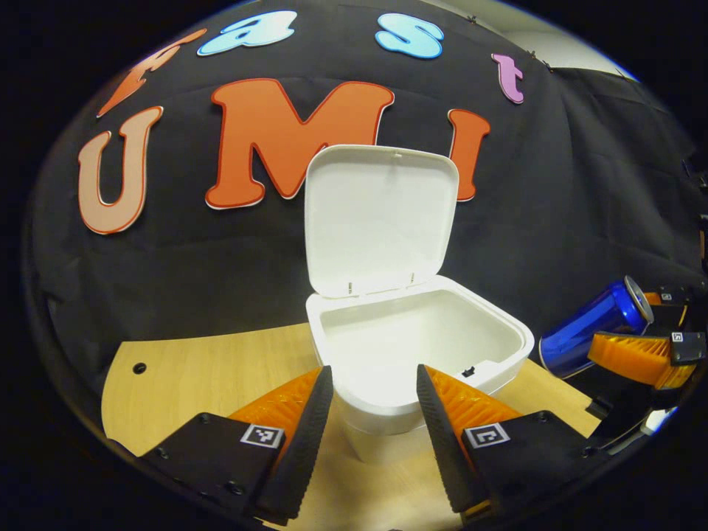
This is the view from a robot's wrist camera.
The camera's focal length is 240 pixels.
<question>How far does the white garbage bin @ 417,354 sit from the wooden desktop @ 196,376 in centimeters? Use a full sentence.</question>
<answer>Measured point to point, the wooden desktop @ 196,376 and the white garbage bin @ 417,354 are 49.4cm apart.</answer>
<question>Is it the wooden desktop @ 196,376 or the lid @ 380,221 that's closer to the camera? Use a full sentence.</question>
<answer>Looking at the wooden desktop @ 196,376 and the lid @ 380,221, what sits nearer the lens is the lid.</answer>
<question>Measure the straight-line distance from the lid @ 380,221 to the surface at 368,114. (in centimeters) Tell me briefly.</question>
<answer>Straight-line distance, the lid @ 380,221 to the surface at 368,114: 33.2cm.</answer>
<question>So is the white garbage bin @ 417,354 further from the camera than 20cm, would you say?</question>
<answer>Yes</answer>
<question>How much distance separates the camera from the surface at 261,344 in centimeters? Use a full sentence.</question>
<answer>In this image, the depth of the surface at 261,344 is roughly 53.9cm.</answer>
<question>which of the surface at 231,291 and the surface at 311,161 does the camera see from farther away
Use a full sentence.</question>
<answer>Between the surface at 311,161 and the surface at 231,291, the one that lies farther from the camera is the surface at 231,291.</answer>
